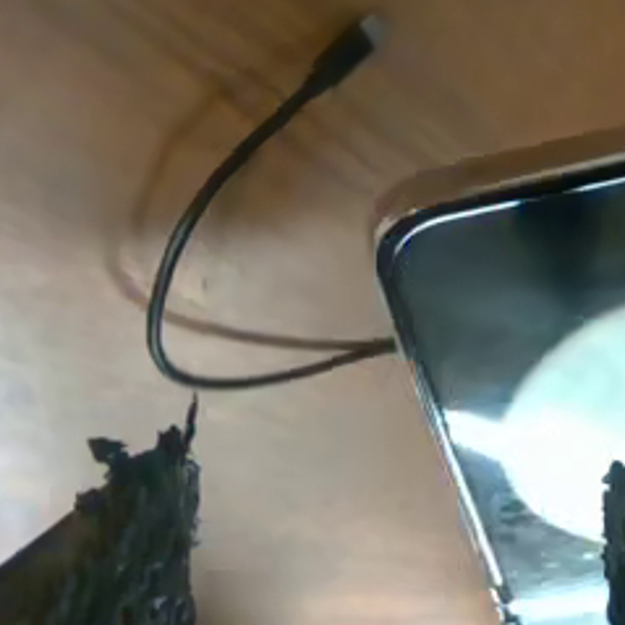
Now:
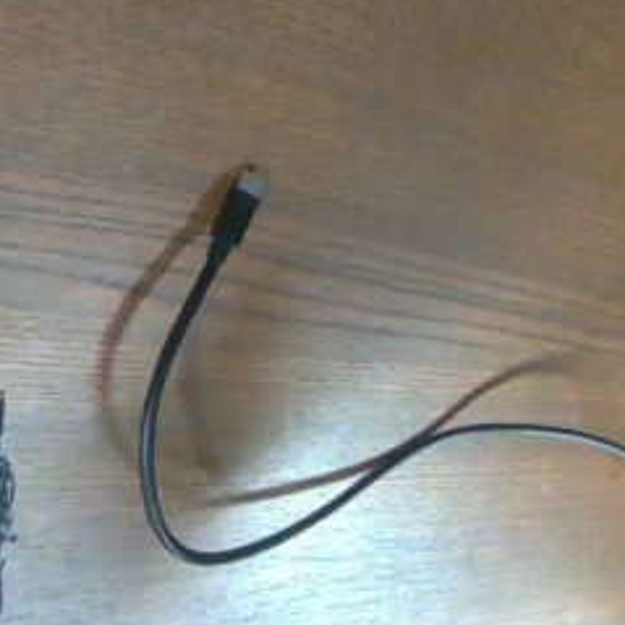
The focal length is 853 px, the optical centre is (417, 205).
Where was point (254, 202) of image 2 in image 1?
[368, 47]
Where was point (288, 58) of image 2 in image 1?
out of view
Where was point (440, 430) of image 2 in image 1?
hidden
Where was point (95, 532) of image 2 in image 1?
[83, 312]
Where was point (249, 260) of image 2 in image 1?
[336, 105]
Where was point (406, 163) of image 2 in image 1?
[513, 71]
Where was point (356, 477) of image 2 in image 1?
[333, 354]
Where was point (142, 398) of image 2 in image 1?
[181, 200]
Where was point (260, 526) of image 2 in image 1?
[230, 366]
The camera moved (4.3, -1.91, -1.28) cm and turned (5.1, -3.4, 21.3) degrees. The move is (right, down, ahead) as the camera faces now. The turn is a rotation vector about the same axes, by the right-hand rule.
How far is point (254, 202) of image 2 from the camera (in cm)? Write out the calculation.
Same point in image 1: (368, 47)
Lens distortion: small
Without the rotation = (368, 47) rotated by (-5.1, 3.4, -21.3) degrees = (378, 142)
Disparity in x = 378 - 254 = 124 px
Pixels from centre = 378 - 417 = -39 px
Depth = (focal length × move right - pixels from centre × move ahead) / disparity = (853 × 4.3 - (-39) × (-1.28)) / 124 = (3667.9 - 49.92) / 124 = 3617.98 / 124 = 29.2 cm
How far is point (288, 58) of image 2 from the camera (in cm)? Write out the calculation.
Same point in image 1: out of view, so can't triangulate
Depth ≈ 28.4 cm
